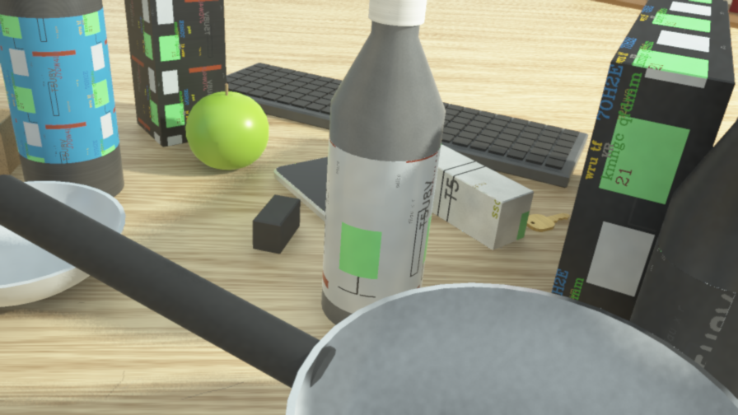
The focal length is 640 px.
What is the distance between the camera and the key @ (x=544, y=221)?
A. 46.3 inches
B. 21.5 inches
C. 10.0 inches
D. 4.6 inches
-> B
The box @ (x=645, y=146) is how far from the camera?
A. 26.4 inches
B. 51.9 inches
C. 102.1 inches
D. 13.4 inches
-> D
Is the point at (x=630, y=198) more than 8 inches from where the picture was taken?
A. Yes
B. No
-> A
